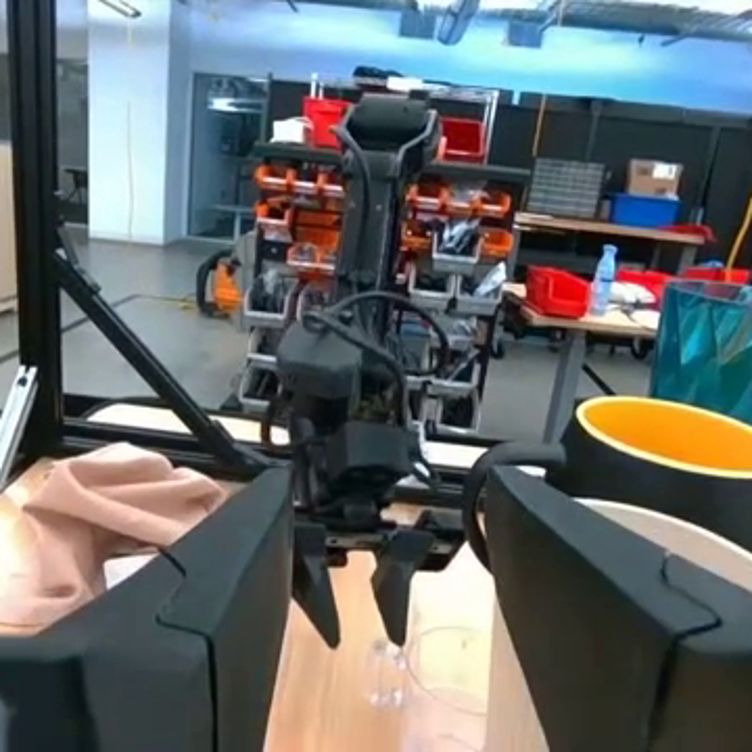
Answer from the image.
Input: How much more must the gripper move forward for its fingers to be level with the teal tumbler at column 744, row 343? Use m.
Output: 0.235
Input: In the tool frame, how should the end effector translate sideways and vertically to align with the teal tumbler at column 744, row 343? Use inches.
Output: right 8.1 and down 1.9
